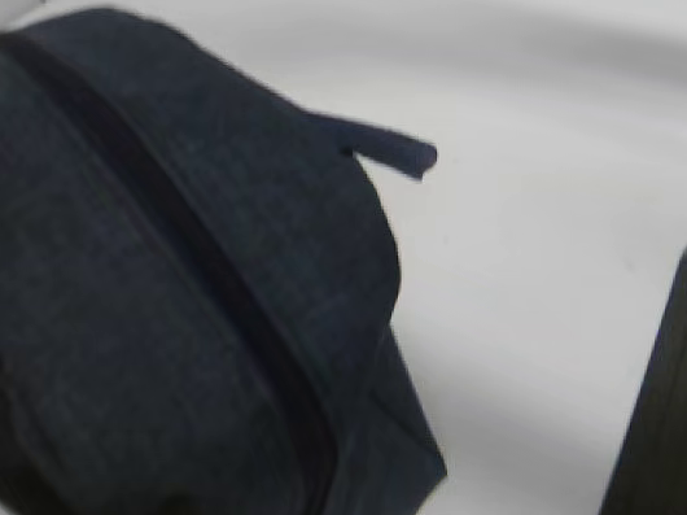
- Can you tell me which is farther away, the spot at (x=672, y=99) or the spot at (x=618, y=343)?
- My answer is the spot at (x=672, y=99).
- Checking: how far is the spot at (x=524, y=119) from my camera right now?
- It's about 0.385 meters away.
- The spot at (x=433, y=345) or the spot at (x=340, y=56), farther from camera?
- Probably the spot at (x=340, y=56).
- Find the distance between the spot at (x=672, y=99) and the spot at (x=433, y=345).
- Close to 0.214 meters.
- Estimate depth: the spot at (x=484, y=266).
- I'd estimate 0.342 meters.
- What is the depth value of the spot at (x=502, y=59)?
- Around 0.408 meters.
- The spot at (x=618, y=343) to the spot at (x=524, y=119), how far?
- 0.143 meters
